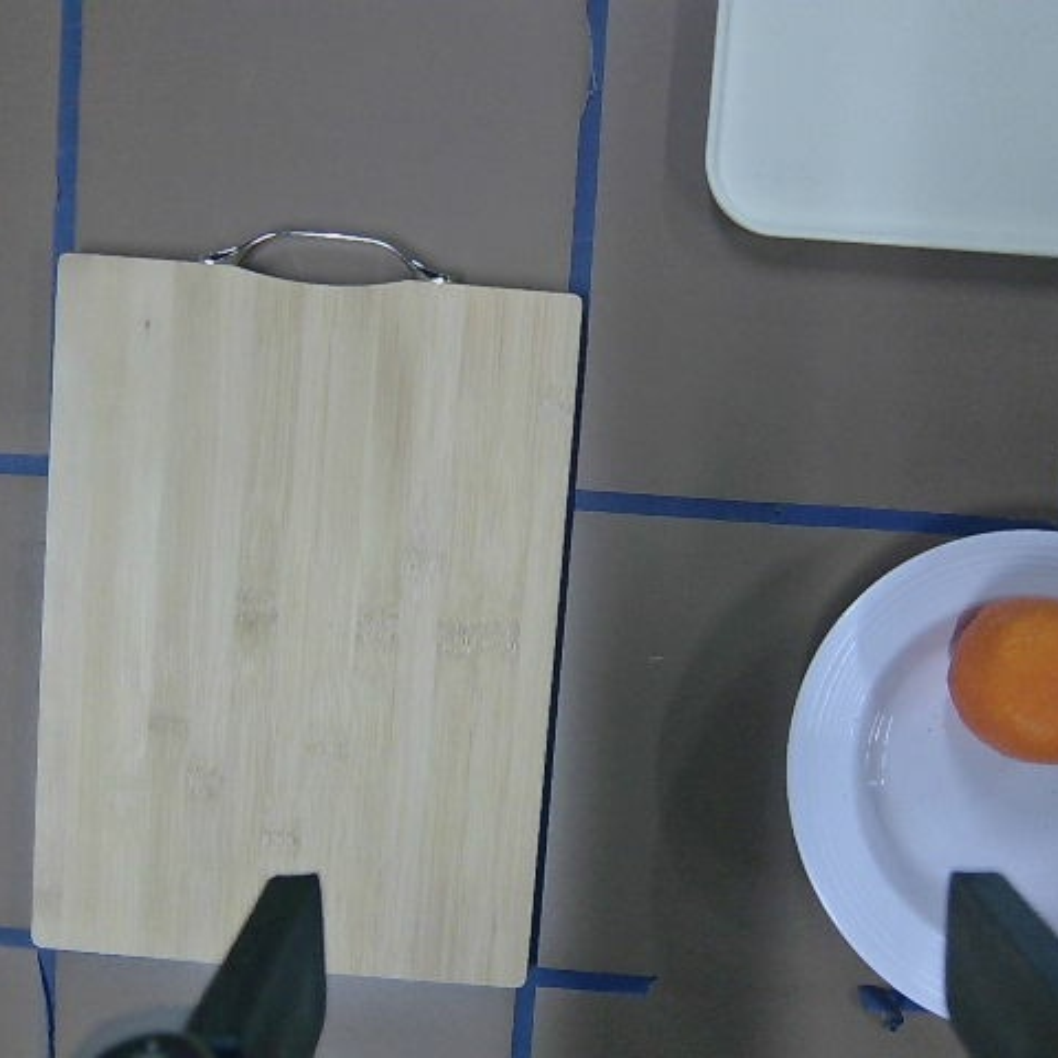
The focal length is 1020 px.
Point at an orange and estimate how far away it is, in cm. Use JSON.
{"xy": [1041, 677], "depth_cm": 43.9}
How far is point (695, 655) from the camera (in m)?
0.496
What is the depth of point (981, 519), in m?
0.490
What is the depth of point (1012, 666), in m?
0.443
